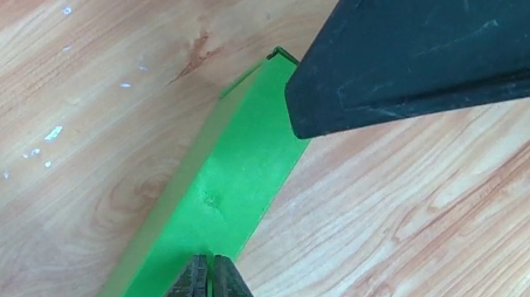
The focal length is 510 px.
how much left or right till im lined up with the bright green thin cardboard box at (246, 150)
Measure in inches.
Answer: Right by 0.4in.
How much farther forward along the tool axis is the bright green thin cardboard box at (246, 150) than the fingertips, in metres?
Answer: 0.028m.
